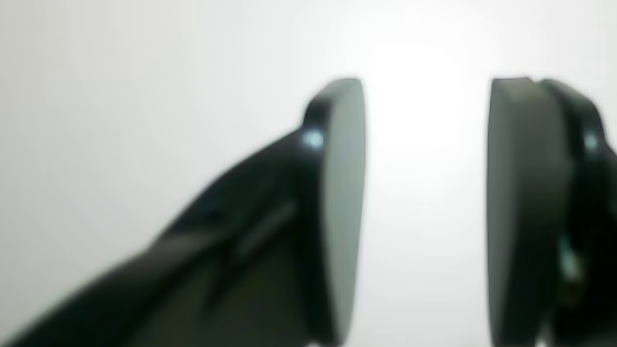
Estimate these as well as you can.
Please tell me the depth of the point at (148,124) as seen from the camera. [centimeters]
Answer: 22.1 centimeters
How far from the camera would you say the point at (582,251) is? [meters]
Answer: 0.083 meters
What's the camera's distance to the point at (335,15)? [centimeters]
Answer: 22.4 centimeters
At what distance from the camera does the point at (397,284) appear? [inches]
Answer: 7.2 inches
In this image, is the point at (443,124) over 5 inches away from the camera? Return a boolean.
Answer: true
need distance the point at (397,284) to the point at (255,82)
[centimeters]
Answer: 8.4 centimeters
